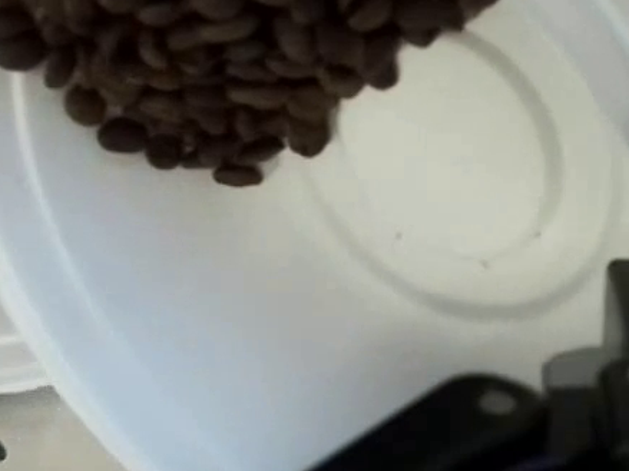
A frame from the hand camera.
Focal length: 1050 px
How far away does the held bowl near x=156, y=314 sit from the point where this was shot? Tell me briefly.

Close to 8.7 inches.

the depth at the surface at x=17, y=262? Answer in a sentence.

That's 8.2 inches.

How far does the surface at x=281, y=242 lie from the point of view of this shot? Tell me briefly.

8.8 inches, roughly.

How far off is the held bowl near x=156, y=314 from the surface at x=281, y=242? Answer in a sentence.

My estimate is 1.1 inches.

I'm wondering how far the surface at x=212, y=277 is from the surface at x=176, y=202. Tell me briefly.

Straight line: 0.7 inches.

